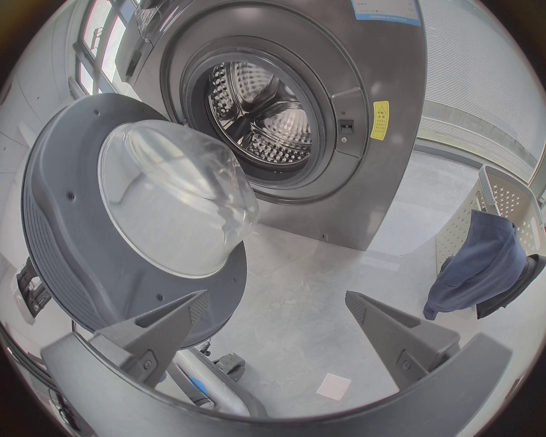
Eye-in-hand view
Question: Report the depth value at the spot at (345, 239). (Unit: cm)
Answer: 47.6 cm

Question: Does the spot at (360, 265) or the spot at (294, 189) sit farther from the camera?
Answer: The spot at (360, 265)

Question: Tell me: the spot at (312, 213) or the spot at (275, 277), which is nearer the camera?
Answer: The spot at (312, 213)

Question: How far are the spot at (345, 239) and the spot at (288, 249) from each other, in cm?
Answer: 24.2 cm

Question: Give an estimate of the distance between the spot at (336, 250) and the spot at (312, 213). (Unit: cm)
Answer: 23.0 cm

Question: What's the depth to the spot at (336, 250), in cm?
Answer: 54.9 cm

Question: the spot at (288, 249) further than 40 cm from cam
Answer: Yep

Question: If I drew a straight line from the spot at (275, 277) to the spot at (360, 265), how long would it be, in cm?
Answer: 33.2 cm

